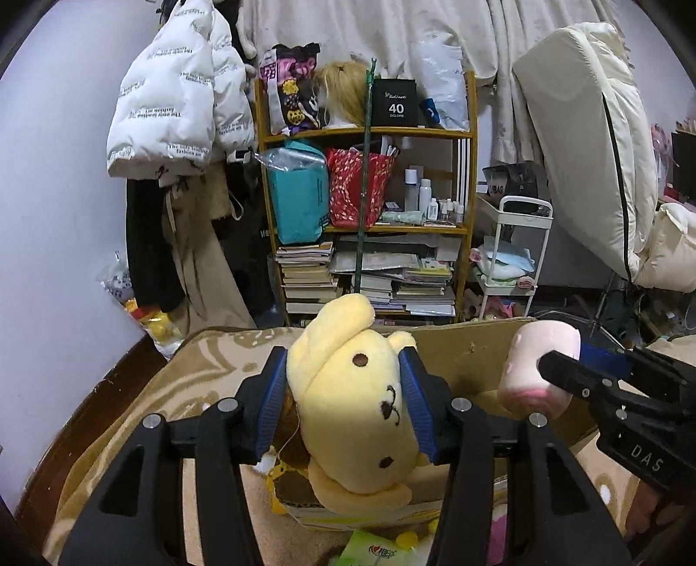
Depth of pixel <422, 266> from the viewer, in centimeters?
93.7

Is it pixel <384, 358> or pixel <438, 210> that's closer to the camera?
pixel <384, 358>

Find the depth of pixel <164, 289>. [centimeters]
75.6

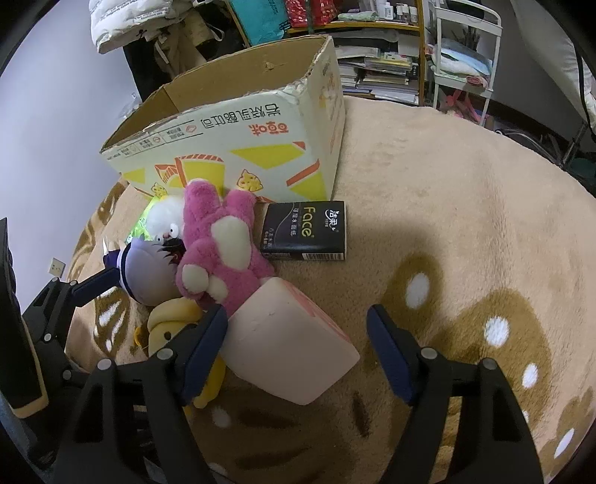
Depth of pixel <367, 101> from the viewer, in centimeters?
25.5

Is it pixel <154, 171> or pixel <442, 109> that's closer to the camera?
pixel <154, 171>

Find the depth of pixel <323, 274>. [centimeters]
17.3

